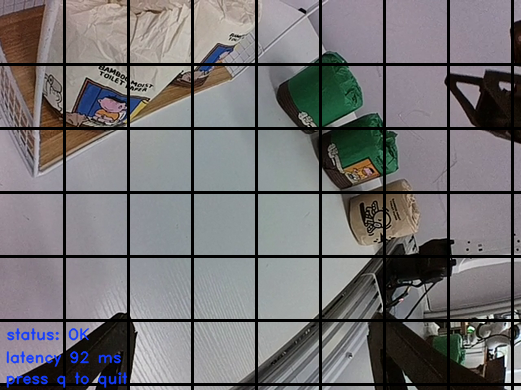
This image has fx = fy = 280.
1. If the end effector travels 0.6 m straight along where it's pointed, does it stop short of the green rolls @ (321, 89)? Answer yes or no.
No.
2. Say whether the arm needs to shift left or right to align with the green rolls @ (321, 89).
right
